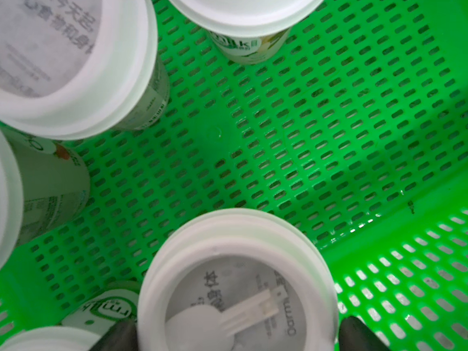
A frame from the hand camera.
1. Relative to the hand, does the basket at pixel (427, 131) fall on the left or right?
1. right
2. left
1
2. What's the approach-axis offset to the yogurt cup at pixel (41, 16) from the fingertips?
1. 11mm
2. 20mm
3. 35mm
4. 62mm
3
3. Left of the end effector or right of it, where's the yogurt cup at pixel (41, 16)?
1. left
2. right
1
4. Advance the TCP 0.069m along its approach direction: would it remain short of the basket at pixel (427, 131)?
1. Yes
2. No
1
